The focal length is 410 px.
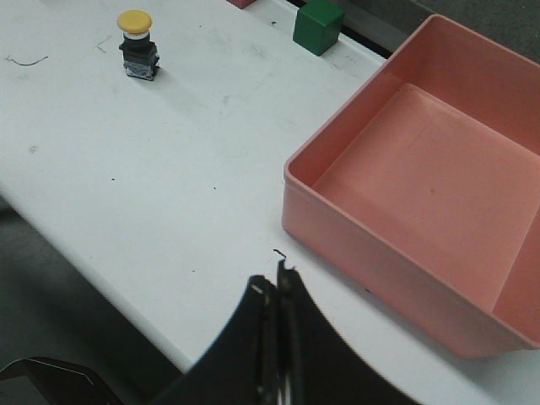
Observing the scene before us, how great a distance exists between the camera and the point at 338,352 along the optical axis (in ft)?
0.244

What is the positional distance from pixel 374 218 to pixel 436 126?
174mm

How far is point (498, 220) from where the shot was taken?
18.66 inches

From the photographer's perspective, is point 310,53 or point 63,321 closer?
point 310,53

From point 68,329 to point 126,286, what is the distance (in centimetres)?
75.4

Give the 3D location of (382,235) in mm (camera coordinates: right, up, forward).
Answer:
(123, -46, 443)

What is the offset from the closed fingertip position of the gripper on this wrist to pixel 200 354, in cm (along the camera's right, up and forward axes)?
(-6.1, -10.9, 24.6)

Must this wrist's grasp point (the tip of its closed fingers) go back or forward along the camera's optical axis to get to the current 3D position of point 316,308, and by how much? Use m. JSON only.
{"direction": "back", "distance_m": 0.024}

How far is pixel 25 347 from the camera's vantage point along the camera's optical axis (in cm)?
97.7

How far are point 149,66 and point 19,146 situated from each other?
0.171 metres

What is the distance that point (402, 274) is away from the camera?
13.51 inches

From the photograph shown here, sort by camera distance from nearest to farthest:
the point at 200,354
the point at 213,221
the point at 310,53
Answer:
the point at 200,354
the point at 213,221
the point at 310,53

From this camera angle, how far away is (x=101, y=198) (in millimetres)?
431

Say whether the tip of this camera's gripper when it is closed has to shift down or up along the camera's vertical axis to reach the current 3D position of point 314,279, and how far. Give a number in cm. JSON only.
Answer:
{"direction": "down", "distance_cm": 5.4}

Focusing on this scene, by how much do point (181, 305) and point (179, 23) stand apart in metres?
0.408

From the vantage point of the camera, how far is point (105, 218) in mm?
420

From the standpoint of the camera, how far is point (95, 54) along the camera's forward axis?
54.2cm

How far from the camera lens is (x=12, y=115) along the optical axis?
0.474 metres

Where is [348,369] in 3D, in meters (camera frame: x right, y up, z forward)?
(0.013, -0.029, 0.069)

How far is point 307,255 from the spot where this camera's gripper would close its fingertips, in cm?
31.2

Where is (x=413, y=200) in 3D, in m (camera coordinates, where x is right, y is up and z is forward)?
(0.165, -0.009, 0.472)

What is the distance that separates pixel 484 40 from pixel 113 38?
1.521ft

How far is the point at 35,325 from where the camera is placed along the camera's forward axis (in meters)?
1.004

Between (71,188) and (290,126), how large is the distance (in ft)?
0.848

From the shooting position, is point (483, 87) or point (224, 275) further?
point (483, 87)

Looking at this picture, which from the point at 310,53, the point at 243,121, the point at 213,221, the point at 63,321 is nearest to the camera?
the point at 213,221

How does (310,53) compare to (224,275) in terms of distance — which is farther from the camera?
(310,53)
